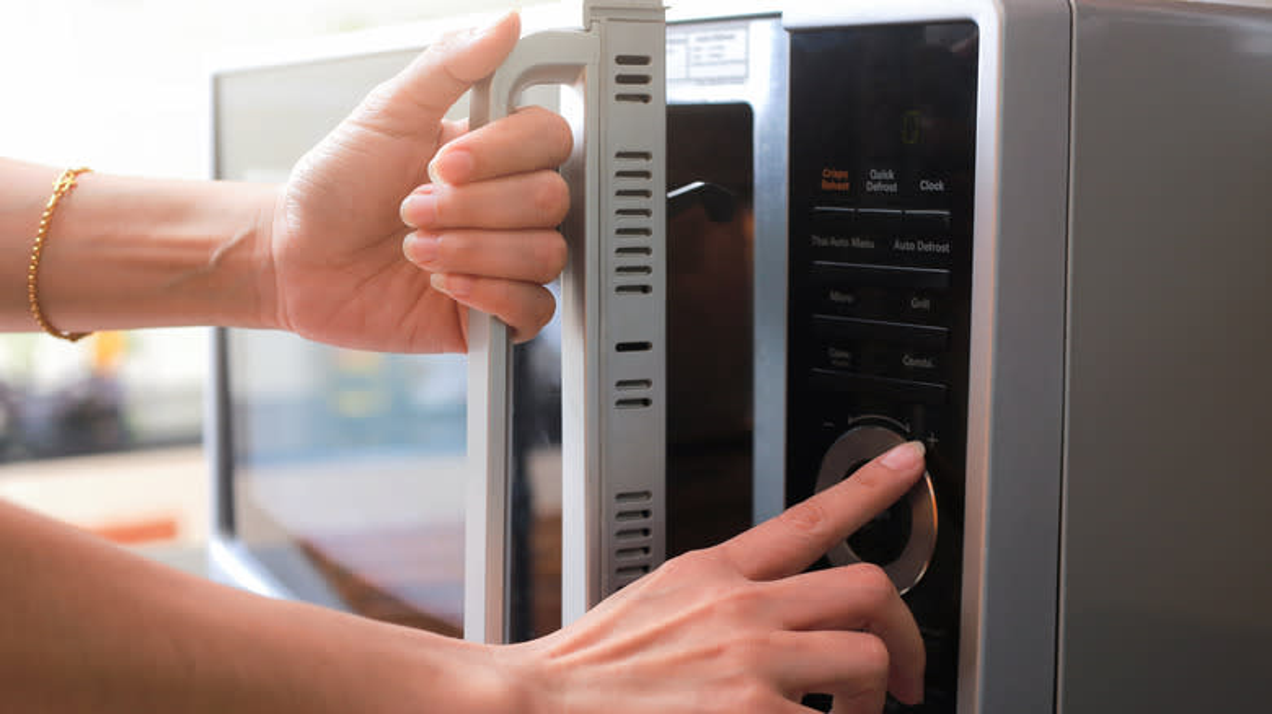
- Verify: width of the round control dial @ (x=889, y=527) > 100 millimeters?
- No.
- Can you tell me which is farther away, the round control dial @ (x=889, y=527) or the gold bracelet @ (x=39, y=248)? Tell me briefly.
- The more distant is the gold bracelet.
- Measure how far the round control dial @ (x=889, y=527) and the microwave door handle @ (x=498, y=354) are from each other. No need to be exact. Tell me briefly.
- Somewhere around 132 millimeters.
